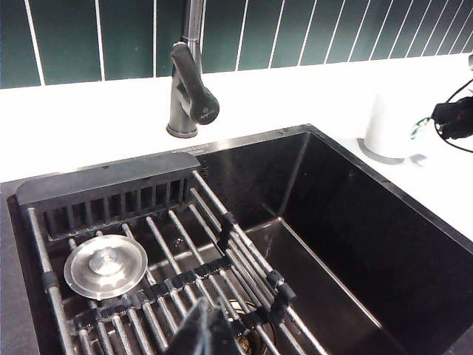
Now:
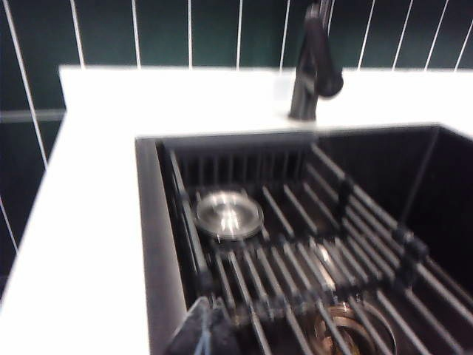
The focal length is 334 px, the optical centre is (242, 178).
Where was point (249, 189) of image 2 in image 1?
[132, 223]
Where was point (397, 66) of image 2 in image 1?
[273, 63]
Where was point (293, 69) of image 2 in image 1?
[168, 77]
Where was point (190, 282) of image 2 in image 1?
out of view
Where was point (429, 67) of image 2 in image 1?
[301, 62]
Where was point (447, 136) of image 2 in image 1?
[317, 138]
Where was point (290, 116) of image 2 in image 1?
[169, 131]
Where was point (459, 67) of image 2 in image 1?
[328, 59]
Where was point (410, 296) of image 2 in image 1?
[283, 328]
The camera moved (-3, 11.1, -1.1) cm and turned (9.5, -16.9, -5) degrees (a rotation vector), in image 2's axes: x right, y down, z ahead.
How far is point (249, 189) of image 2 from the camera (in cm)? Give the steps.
In image 1: (132, 223)
Lens distortion: small
Without the rotation = (132, 223) rotated by (-9.5, 16.9, 5) degrees = (227, 272)
Shift in y = 272 - 189 = 83 px
Pixels from centre = 272 - 178 = 94 px
Depth = (focal length · move down - pixels from centre · move ahead) / shift = (334 · 11.1 - 94 · (-1.1)) / 83 = (3707.4 - (-103.4)) / 83 = 3810.8 / 83 = 45.9 cm
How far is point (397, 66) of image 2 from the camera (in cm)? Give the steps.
In image 1: (273, 63)
Lens distortion: small
Without the rotation = (273, 63) rotated by (-9.5, 16.9, 5) degrees = (383, 124)
Shift in y = 124 - 66 = 58 px
Pixels from centre = 124 - 178 = -54 px
Depth = (focal length · move down - pixels from centre · move ahead) / shift = (334 · 11.1 - (-54) · (-1.1)) / 58 = (3707.4 - 59.4) / 58 = 3648 / 58 = 62.9 cm
